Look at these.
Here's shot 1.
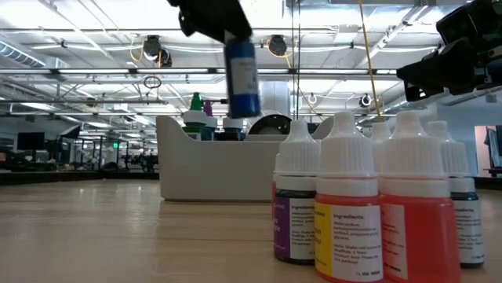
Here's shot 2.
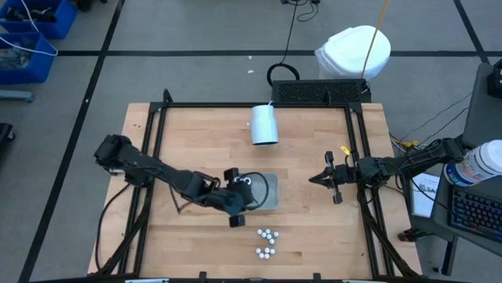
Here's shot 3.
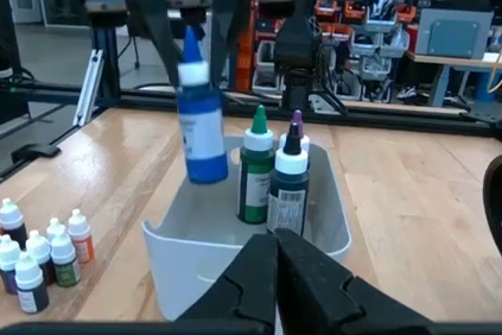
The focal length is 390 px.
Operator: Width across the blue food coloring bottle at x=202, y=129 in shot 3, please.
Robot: 3.2 centimetres
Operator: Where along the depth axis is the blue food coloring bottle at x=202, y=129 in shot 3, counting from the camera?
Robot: 29.8 centimetres
